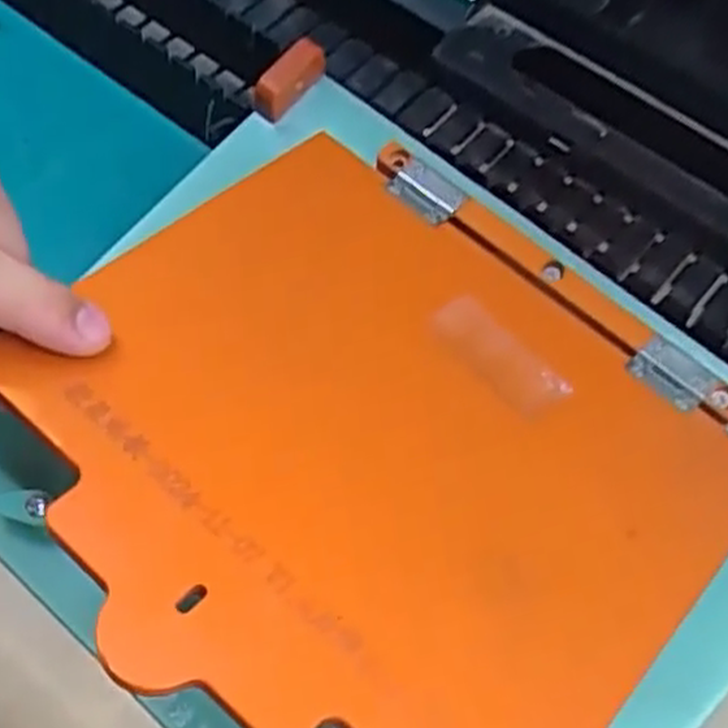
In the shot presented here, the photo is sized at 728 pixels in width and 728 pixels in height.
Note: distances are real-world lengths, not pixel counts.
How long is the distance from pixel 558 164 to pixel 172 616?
0.895 ft

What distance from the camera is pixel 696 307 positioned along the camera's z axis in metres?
0.381

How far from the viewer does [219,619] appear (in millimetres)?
216

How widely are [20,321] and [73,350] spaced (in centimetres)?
1.8

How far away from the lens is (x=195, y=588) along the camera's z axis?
0.720 ft

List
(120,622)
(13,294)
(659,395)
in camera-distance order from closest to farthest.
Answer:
(120,622), (13,294), (659,395)

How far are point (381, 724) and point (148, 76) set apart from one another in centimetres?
31.7

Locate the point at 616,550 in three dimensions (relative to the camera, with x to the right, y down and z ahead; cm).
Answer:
(7.2, 5.5, 26.6)

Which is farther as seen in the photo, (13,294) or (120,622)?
(13,294)

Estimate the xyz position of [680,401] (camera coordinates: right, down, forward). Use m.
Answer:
(0.100, 0.014, 0.308)

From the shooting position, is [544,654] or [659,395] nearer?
[544,654]

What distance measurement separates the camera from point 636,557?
0.874 feet

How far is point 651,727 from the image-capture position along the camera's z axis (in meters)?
0.272

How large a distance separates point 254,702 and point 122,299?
0.128m

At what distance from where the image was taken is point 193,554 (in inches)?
8.83

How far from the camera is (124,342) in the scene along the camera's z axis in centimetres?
26.1

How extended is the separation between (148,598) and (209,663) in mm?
23

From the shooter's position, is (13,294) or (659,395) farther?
(659,395)

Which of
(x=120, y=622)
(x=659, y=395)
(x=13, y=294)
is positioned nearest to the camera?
(x=120, y=622)

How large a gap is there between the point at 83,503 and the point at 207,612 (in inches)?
1.78

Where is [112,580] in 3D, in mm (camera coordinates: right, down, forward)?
(-65, 56, 215)

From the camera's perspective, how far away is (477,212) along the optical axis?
0.336 m

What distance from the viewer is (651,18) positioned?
384 mm
